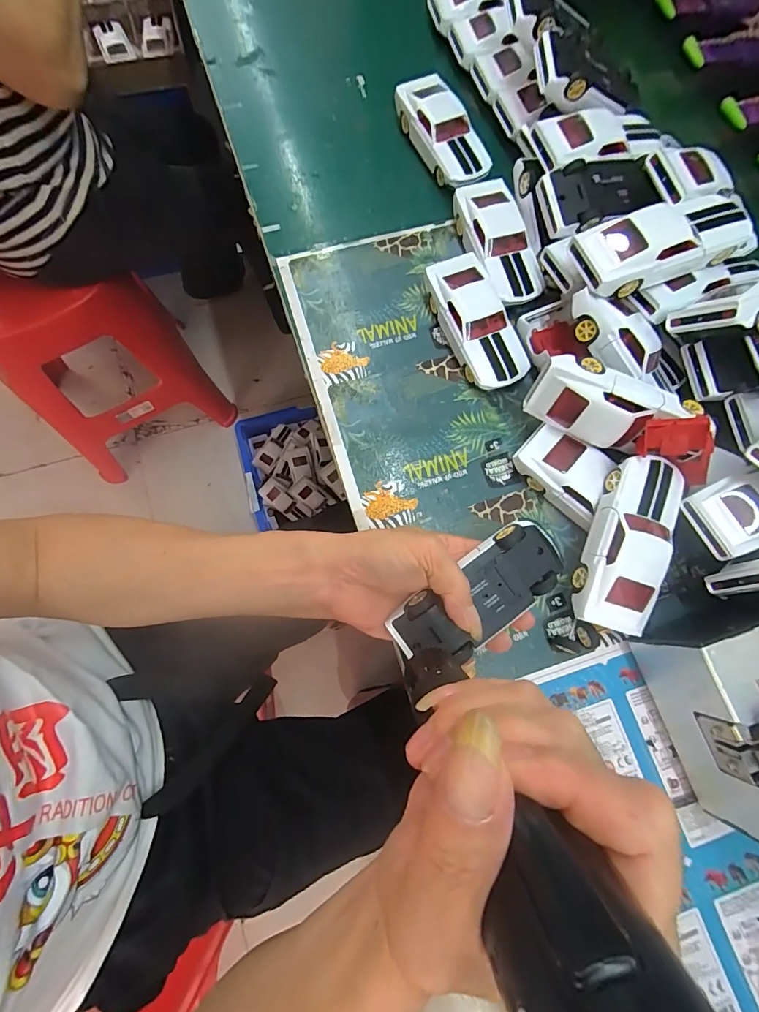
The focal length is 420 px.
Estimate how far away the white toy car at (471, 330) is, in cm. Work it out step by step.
Edges: (443, 261), (507, 387)
Physical size ≈ 12.7 cm
Size in pixels = sqrt((507 - 443)^2 + (387 - 261)^2) = 141 px
Depth = focal length * physical size / size in pixels = 420 * 12.7 / 141 = 37.8 cm
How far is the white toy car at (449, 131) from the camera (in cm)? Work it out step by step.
Edges: (412, 79), (467, 184)
Physical size ≈ 12.0 cm
Size in pixels = sqrt((467 - 412)^2 + (184 - 79)^2) = 119 px
Depth = focal length * physical size / size in pixels = 420 * 12.0 / 119 = 42.4 cm
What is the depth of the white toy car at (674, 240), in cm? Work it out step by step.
Edges: (576, 272), (748, 213)
Physical size ≈ 13.9 cm
Size in pixels = sqrt((748 - 576)^2 + (272 - 213)^2) = 182 px
Depth = focal length * physical size / size in pixels = 420 * 13.9 / 182 = 32.1 cm
